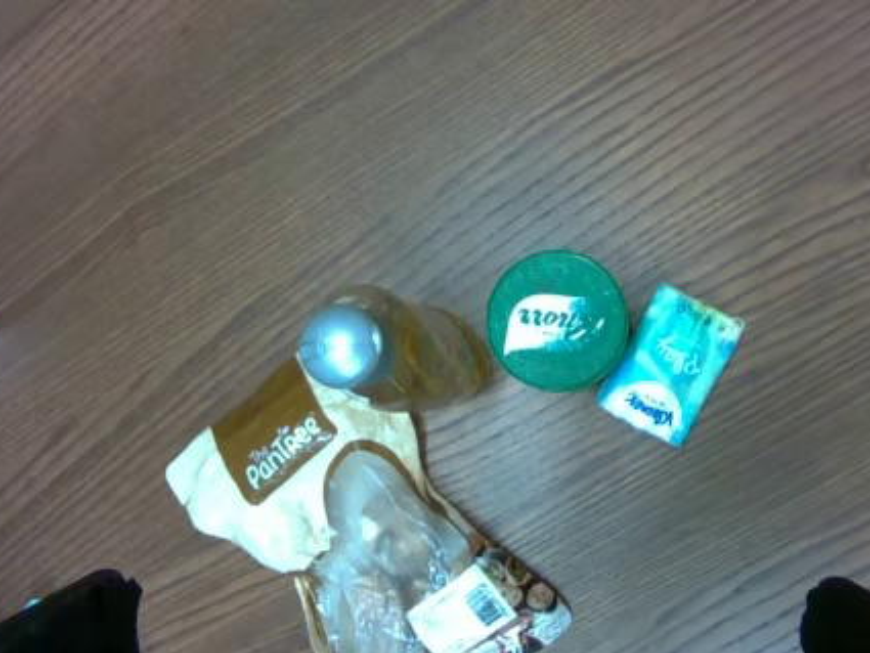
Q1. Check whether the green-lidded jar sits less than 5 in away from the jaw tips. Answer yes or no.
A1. No

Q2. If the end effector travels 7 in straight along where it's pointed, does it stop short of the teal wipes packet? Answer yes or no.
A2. Yes

